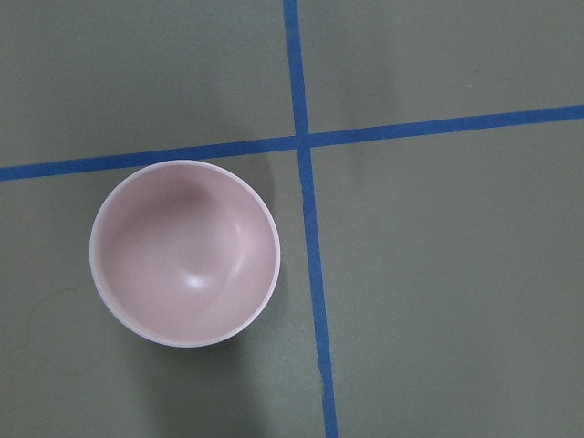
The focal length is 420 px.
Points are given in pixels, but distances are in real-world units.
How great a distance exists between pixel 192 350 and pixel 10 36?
0.275 metres

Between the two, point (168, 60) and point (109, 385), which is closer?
point (168, 60)

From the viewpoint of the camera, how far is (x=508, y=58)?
0.317 m

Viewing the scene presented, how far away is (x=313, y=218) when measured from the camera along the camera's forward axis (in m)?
0.330

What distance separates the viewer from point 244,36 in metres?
0.311

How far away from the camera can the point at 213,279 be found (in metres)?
0.324

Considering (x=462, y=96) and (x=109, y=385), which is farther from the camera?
(x=109, y=385)

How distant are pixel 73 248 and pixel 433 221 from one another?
0.283 meters

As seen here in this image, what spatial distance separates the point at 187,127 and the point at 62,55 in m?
0.104

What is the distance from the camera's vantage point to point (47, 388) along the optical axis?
1.117 feet

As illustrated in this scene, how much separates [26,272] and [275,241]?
20.7cm

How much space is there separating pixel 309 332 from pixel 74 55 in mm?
278

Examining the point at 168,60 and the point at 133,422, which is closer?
the point at 168,60

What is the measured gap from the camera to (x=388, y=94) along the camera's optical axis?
31.9cm

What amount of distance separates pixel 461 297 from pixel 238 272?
18.0 cm

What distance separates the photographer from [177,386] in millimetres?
343

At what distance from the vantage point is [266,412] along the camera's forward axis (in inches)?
13.69

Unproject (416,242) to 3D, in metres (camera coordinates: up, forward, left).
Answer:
(-0.020, 0.333, -0.098)

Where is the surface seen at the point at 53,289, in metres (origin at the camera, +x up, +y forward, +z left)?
(-0.057, 0.332, 0.189)

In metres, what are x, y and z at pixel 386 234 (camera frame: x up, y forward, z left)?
(-0.013, 0.332, -0.074)

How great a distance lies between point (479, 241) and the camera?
0.334m
